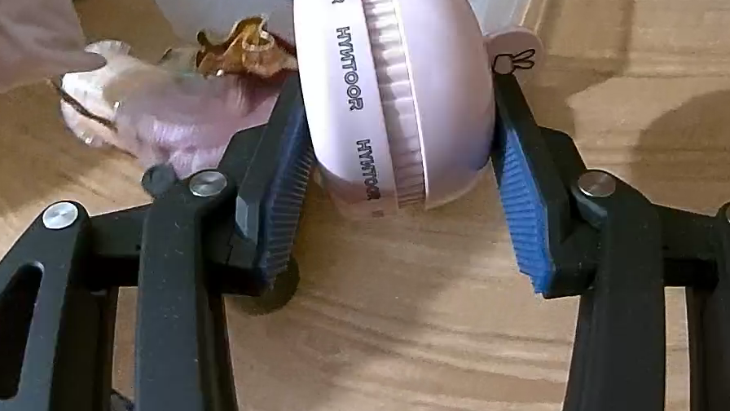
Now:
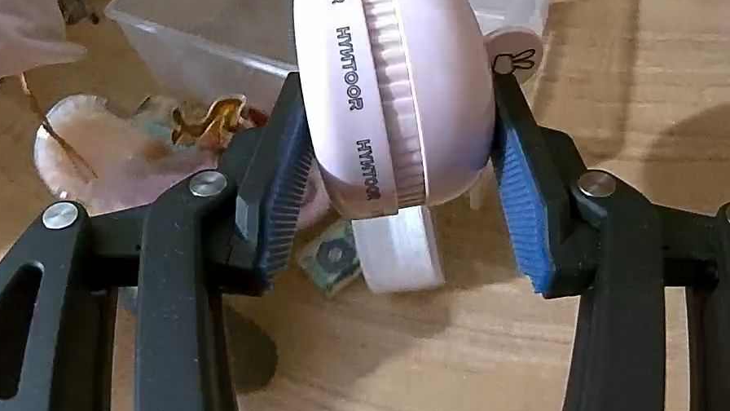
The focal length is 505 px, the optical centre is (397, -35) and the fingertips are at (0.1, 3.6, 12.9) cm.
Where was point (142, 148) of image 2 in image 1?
[164, 90]
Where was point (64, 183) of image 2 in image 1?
[89, 124]
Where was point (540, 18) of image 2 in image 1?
out of view
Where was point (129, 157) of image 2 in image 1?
[152, 102]
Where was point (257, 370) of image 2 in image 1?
[278, 293]
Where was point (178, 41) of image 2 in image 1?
out of view
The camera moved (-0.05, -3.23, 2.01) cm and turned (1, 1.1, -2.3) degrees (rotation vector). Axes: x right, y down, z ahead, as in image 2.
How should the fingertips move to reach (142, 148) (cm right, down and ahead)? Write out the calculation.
In image 1: (164, 90)
Lens distortion: too large to triangulate
Depth by eye ≈ 23.1 cm
Right of the camera ≈ -13.6 cm
Down from the camera ≈ 9.7 cm
Offset = (right, down, depth) - fingertips = (-13.6, 9.7, 23.1) - (0.1, 3.6, 12.9) = (-13.7, 6.1, 10.2) cm
Between the fingers? no
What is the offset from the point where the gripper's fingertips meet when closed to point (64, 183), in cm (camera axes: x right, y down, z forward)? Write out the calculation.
In image 1: (89, 124)
Lens distortion: too large to triangulate
Depth by eye ≈ 21.4 cm
Right of the camera ≈ -18.4 cm
Down from the camera ≈ 12.0 cm
Offset = (right, down, depth) - fingertips = (-18.4, 12.0, 21.4) - (0.1, 3.6, 12.9) = (-18.5, 8.4, 8.5) cm
Between the fingers? no
